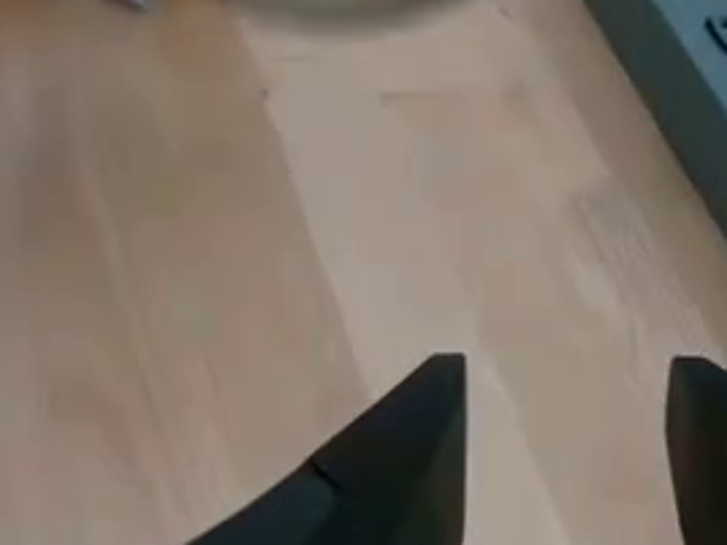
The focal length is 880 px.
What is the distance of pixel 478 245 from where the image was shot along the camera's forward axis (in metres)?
0.337

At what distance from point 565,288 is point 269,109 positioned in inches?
5.42

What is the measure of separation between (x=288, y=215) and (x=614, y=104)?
0.171 meters

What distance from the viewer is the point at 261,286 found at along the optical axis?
311 millimetres

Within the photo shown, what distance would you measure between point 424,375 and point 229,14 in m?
0.320

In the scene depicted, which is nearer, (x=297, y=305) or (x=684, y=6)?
(x=297, y=305)

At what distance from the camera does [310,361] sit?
297 mm

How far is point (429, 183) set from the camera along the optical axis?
0.352 metres

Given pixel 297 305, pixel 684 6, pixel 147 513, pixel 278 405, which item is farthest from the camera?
pixel 684 6

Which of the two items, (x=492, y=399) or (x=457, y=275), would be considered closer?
(x=492, y=399)

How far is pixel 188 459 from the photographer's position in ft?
0.890

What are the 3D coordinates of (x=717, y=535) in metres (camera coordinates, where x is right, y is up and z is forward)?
(0.035, -0.026, 0.085)

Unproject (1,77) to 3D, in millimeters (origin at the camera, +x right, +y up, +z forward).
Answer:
(-133, 73, 345)

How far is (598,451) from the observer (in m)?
0.294

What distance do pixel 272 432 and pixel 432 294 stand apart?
0.078 meters

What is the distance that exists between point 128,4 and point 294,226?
0.428 ft

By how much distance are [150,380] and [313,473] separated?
0.715 feet

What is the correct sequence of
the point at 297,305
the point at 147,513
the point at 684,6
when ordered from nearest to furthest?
the point at 147,513, the point at 297,305, the point at 684,6

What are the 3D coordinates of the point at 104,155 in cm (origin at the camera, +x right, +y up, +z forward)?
(-9.2, 4.2, 33.1)

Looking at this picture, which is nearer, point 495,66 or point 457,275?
point 457,275

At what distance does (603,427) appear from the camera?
300mm

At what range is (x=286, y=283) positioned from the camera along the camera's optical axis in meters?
0.313

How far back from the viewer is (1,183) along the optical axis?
1.041ft
